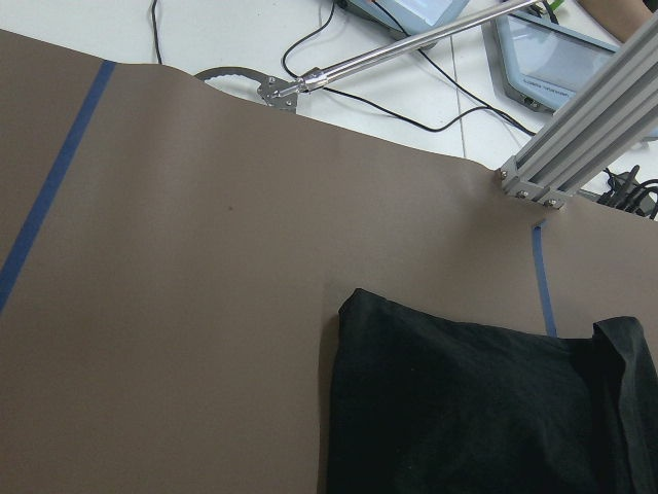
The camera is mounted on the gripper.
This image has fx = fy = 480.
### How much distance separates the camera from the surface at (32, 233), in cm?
31 centimeters

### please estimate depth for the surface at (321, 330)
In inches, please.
13 inches

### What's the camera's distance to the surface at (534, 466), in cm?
33 centimeters

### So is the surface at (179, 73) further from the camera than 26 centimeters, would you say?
Yep

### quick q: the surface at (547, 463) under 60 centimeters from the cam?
Yep

